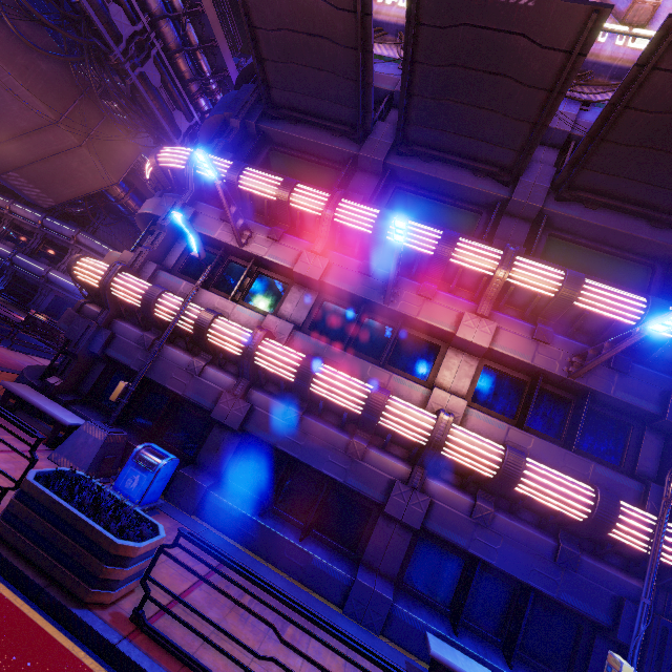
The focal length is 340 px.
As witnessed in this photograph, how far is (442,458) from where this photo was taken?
7844 millimetres

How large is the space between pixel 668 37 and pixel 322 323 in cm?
932

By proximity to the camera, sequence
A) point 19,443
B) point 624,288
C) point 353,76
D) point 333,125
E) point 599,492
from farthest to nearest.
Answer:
point 333,125, point 353,76, point 624,288, point 19,443, point 599,492

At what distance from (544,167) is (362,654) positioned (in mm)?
12399

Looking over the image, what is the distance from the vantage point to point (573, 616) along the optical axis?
7387 millimetres

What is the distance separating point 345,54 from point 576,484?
12214 mm

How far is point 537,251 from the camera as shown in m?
10.1

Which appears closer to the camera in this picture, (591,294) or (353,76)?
(591,294)

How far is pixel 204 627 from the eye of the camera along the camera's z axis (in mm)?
5047

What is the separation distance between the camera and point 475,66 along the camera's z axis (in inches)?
325

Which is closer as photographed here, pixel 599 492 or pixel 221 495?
pixel 599 492

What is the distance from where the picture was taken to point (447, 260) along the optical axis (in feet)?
29.5

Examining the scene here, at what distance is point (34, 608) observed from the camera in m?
4.27

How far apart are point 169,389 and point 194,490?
2.85 m

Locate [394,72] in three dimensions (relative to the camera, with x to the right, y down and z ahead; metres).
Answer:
(2.12, -9.58, 12.23)

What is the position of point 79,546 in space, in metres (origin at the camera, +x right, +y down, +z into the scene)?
(-3.50, 2.87, 4.58)

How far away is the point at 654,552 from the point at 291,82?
15177 millimetres

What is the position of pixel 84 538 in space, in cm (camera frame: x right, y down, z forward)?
(-346, 278, 462)

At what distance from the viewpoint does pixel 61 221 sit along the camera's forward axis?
3438 centimetres

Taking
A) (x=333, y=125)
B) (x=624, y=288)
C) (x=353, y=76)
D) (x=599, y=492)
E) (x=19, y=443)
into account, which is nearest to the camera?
(x=599, y=492)

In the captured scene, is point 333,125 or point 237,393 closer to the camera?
point 237,393

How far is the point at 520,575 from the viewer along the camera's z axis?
728 centimetres

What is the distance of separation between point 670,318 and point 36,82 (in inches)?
1000
